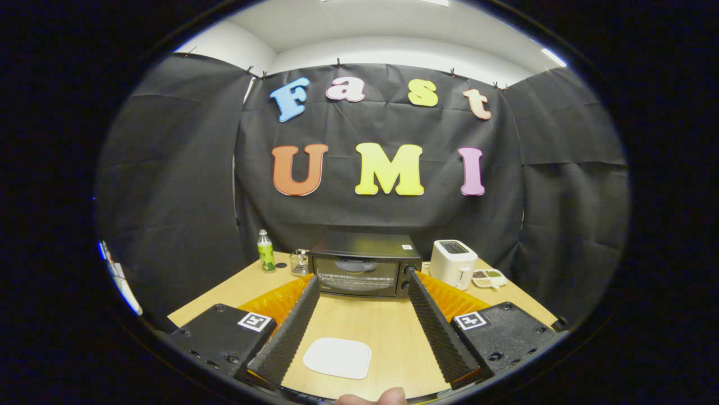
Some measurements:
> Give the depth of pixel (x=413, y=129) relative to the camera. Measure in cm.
I'd say 89.4 centimetres.
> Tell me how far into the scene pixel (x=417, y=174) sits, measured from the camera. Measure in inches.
35.1 inches from the camera.
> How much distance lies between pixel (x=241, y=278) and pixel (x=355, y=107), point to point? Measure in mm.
That's roughly 1120 millimetres.
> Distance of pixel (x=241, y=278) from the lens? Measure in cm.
I'd estimate 57.4 centimetres.
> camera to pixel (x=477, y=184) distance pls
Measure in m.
0.855 metres, roughly.
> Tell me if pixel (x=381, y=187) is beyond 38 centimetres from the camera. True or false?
true
